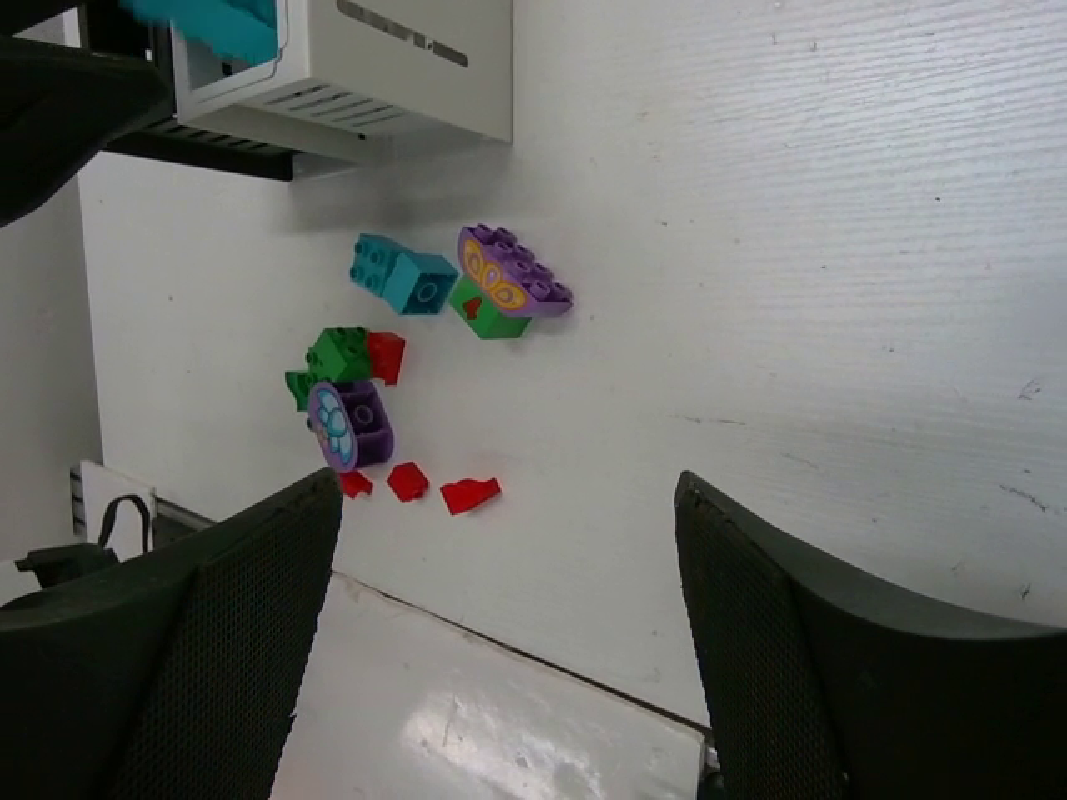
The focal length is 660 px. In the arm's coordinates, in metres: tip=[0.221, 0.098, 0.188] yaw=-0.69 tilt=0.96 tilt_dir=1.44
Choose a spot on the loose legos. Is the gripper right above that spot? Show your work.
Loose legos: pixel (342, 354)
Where the gripper would land: (765, 410)
Offset right in the image ≈ -0.259 m
Offset up in the image ≈ 0.020 m
Image right, in the arm's axes = (cos(yaw), sin(yaw)) = (cos(-0.69), sin(-0.69)) = (0.771, -0.637)
Image up, in the arm's axes = (-sin(yaw), cos(yaw)) = (0.637, 0.771)
Move = offset right × image right + offset up × image up = -0.259 × (0.771, -0.637) + 0.020 × (0.637, 0.771) = (-0.187, 0.180) m
Target = tip + move = (0.221, 0.098) + (-0.187, 0.180) = (0.034, 0.278) m
Length of the move = √((-0.187)² + 0.180²) = 0.260 m
Lined up (within 0.02 m)? 0.260 ≥ 0.02, so no
